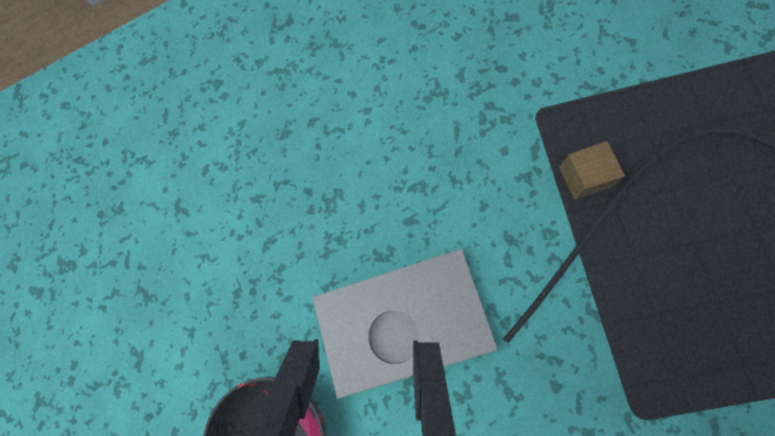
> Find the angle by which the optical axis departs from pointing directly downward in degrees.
16
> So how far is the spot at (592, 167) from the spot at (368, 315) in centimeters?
22.6
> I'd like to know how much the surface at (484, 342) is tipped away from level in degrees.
0
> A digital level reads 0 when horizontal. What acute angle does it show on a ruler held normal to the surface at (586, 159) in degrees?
90
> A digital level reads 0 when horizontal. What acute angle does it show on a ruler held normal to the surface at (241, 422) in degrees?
43
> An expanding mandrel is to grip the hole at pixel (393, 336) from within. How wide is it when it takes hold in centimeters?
4.4
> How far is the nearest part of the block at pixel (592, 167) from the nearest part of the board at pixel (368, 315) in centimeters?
11.1
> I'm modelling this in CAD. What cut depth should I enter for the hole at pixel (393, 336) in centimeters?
1.1
